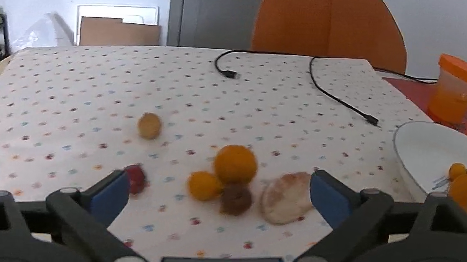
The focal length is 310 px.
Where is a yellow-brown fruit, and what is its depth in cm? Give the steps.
Position in the image: (235, 165)
Endpoints: (213, 165), (256, 165)
Apparent size = 256 - 213 = 43 px
Actual size ≈ 3.7 cm
Distance = focal length × actual size / apparent size = 310 × 3.7 / 43 = 26.7 cm
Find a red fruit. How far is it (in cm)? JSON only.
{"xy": [137, 180], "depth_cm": 23.8}
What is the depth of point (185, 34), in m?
1.701
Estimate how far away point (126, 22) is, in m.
1.560
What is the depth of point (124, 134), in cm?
30.9
